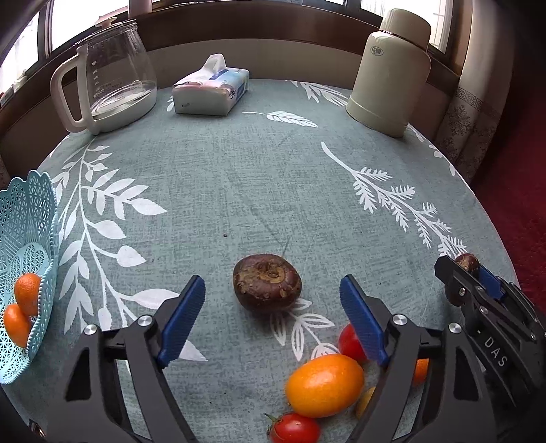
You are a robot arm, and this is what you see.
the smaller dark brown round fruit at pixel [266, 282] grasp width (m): 0.040
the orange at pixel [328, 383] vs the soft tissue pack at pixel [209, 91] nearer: orange
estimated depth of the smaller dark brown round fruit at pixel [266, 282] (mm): 117
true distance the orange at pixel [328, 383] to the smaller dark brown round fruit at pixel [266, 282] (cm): 6.7
